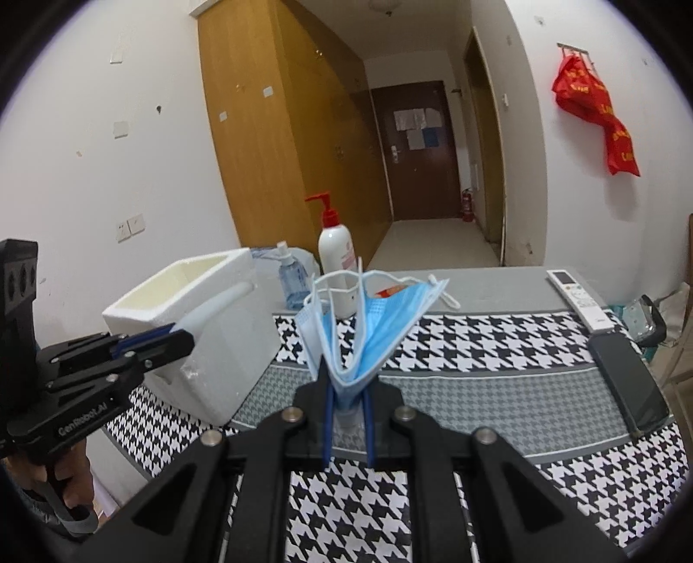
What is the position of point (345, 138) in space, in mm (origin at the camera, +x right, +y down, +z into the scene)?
(-16, -1357, 2026)

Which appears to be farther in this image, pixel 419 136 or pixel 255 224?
pixel 419 136

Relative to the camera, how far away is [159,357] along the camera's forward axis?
0.131 meters

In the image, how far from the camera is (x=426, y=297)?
0.120m

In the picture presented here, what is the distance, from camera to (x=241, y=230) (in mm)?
1672

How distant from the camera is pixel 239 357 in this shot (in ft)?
0.994

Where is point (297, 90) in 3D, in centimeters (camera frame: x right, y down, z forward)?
(-30.3, -125.1, 125.3)

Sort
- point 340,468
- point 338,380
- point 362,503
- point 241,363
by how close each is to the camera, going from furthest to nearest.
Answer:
point 241,363, point 340,468, point 362,503, point 338,380

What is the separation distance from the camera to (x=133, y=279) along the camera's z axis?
97.3cm

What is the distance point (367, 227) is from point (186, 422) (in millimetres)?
2435

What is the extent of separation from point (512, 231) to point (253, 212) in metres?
1.806

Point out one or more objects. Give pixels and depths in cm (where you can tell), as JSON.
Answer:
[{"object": "red nozzle", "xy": [330, 217], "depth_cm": 37.9}, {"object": "small blue bottle", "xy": [291, 277], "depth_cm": 47.2}, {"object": "white remote control", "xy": [578, 299]}, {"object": "dark phone", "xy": [628, 381]}, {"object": "white foam box", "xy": [232, 341], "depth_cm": 29.4}, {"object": "slab", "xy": [212, 310], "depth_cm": 18.1}]

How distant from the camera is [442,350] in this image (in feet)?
1.057

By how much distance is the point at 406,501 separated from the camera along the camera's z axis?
0.167m

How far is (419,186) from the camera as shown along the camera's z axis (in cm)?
347.6

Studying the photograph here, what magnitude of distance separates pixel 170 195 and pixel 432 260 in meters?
2.174

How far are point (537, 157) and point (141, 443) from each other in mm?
1670
